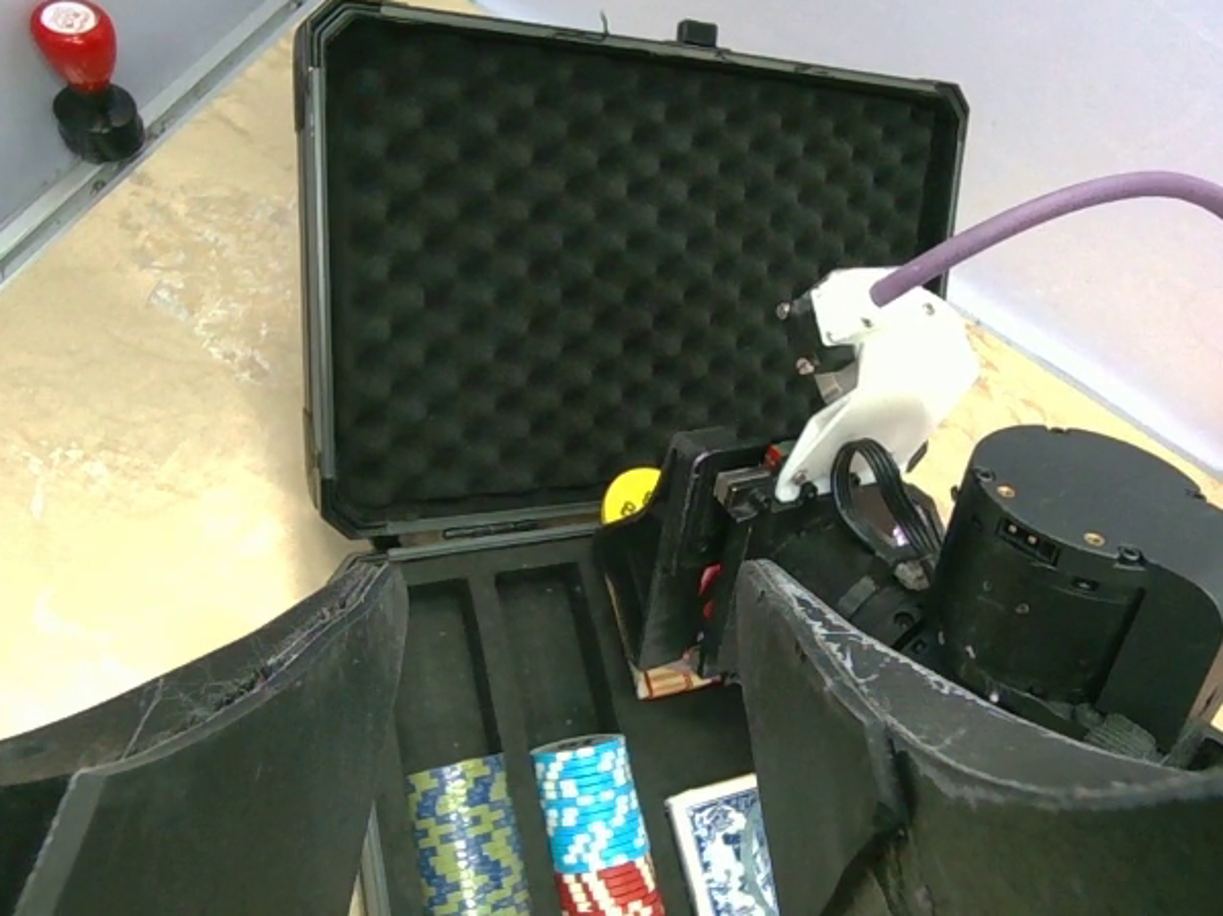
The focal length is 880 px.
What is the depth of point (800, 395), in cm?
47.8
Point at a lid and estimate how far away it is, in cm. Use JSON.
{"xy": [585, 191], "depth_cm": 39.7}
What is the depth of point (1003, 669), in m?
0.220
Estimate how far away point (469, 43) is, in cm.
35.1
